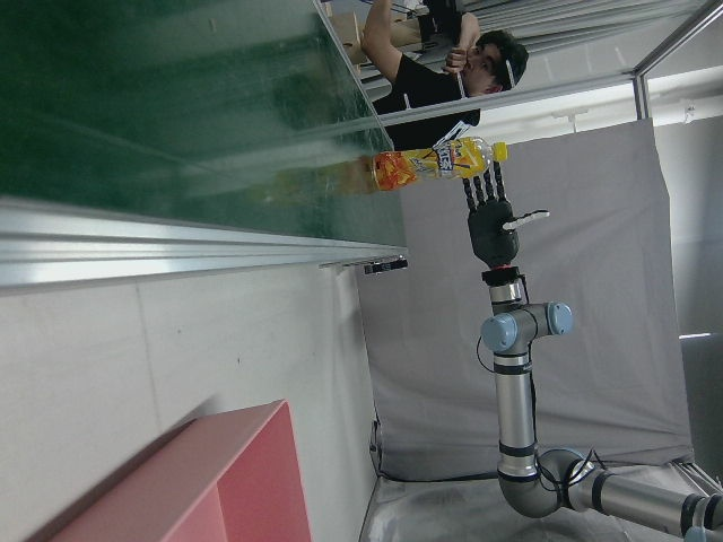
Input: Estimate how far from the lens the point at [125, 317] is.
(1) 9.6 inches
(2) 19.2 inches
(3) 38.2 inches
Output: 2
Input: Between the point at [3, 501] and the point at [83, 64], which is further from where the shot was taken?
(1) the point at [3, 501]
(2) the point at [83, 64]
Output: 1
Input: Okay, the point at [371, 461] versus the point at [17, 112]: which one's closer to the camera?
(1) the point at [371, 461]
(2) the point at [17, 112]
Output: 2
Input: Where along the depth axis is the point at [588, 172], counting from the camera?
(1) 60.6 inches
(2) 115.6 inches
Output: 1
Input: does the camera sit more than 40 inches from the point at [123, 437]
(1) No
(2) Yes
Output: 1
